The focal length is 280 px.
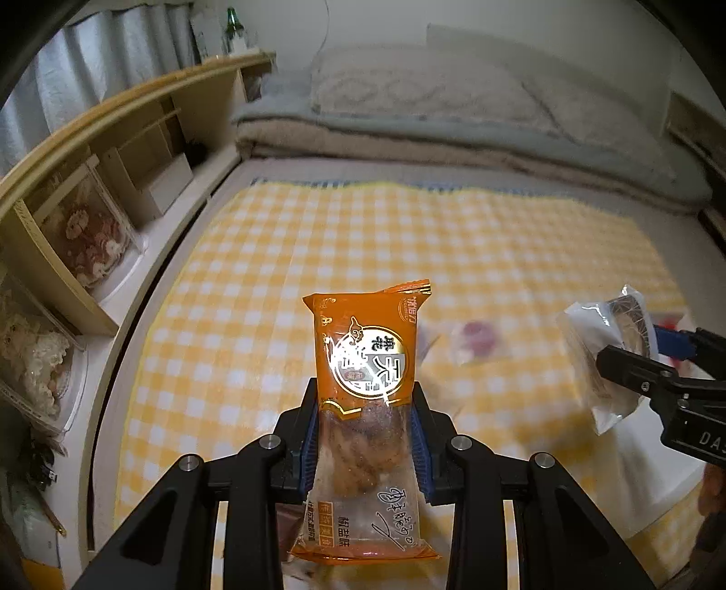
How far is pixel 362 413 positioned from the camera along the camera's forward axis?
9.8cm

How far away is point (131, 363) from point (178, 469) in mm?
278

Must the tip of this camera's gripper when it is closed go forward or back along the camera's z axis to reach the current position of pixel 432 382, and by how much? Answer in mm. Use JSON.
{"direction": "forward", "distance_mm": 129}

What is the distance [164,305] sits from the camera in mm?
295

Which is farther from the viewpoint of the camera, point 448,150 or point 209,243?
point 448,150

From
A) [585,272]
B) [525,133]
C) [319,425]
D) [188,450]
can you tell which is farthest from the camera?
[525,133]

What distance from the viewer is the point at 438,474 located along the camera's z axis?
6.7cm

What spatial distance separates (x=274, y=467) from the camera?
0.069 metres

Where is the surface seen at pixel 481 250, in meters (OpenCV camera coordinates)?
(0.174, -0.079, 0.376)

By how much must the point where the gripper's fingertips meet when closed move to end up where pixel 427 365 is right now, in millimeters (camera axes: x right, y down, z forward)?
(67, 24, 142)

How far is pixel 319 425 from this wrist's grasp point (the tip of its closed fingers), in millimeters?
37

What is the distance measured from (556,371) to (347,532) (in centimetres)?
28.4

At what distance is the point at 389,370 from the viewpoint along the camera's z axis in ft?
0.336

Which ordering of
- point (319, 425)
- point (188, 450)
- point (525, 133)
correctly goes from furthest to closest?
point (525, 133), point (188, 450), point (319, 425)

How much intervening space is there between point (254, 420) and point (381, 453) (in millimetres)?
175

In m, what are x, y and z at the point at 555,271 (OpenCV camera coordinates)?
(0.288, -0.050, 0.346)

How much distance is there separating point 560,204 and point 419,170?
1.064 ft

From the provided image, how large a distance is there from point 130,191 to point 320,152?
1.459 ft

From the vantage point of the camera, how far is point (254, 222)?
407 millimetres

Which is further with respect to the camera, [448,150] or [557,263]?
[448,150]

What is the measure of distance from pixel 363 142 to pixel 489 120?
0.337 metres

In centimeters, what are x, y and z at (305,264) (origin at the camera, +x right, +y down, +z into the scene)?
(-6.9, -5.2, 35.7)

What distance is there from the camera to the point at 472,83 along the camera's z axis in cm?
57.1

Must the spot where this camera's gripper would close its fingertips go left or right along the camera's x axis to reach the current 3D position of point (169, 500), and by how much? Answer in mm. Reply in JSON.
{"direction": "left", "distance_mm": 51}

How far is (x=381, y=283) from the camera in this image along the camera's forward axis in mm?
342

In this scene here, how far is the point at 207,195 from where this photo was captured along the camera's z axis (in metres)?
0.493

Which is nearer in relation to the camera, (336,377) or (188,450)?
(336,377)
